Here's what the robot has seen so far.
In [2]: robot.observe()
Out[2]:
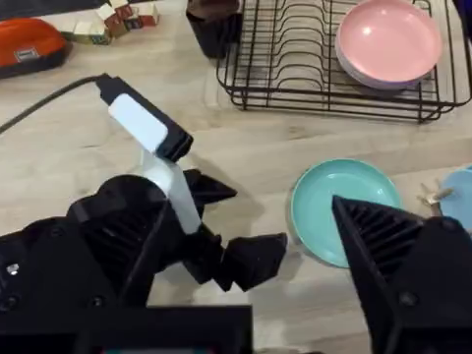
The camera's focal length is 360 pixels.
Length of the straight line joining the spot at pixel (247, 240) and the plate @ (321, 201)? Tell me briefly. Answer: Straight-line distance, the spot at pixel (247, 240) to the plate @ (321, 201): 24.0cm.
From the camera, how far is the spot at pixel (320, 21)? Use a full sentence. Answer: Measured from the camera, the spot at pixel (320, 21) is 70.7cm away.
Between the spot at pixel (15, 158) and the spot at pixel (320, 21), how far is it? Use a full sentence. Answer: Between the spot at pixel (320, 21) and the spot at pixel (15, 158), the distance is 62.7cm.
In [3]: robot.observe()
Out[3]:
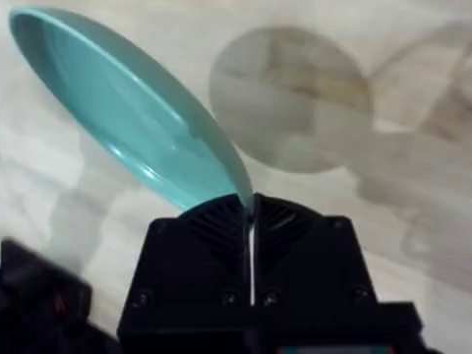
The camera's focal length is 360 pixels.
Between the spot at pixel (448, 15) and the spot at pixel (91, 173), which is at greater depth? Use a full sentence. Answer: Looking at the spot at pixel (448, 15) and the spot at pixel (91, 173), the one further back is the spot at pixel (91, 173).
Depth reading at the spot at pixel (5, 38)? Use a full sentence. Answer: Along the camera's viewing axis, the spot at pixel (5, 38) is 53.7cm out.
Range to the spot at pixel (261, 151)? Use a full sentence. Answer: The distance between the lens and the spot at pixel (261, 151) is 41.4cm.
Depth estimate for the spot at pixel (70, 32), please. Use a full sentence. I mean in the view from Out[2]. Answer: The spot at pixel (70, 32) is at a depth of 70.3cm.
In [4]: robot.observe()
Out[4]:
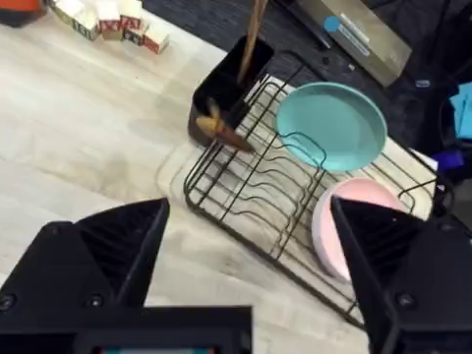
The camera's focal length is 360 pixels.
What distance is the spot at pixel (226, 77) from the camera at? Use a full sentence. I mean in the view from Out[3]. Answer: Seen from the camera, the spot at pixel (226, 77) lies at a depth of 40.9cm.
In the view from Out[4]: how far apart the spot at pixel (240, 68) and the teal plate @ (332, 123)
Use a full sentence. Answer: The estimated distance from the teal plate @ (332, 123) to the spot at pixel (240, 68) is 17.3cm.
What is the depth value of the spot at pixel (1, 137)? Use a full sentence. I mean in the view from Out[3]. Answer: Along the camera's viewing axis, the spot at pixel (1, 137) is 59.5cm out.
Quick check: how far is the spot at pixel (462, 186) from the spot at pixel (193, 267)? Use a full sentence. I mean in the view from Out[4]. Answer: The vector from the spot at pixel (462, 186) to the spot at pixel (193, 267) has a length of 152.5cm.
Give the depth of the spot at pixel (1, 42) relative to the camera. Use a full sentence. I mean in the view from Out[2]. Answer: The spot at pixel (1, 42) lies at roughly 64.4cm from the camera.
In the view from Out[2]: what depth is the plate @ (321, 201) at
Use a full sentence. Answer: Seen from the camera, the plate @ (321, 201) lies at a depth of 58.5cm.
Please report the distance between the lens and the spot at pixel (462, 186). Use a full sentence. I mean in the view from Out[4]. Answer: The depth of the spot at pixel (462, 186) is 160.1cm.
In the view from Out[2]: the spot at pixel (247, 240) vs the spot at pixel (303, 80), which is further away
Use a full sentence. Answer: Of the two, the spot at pixel (247, 240) and the spot at pixel (303, 80), the farther is the spot at pixel (303, 80).
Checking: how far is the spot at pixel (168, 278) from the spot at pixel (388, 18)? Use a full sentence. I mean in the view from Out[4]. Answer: The spot at pixel (168, 278) and the spot at pixel (388, 18) are 210.3cm apart.
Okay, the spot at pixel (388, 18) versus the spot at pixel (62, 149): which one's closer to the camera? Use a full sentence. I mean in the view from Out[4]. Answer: Checking the spot at pixel (388, 18) against the spot at pixel (62, 149), the one with less depth is the spot at pixel (62, 149).
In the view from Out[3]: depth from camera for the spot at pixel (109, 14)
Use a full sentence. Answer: The camera's distance to the spot at pixel (109, 14) comes out to 45.2cm.
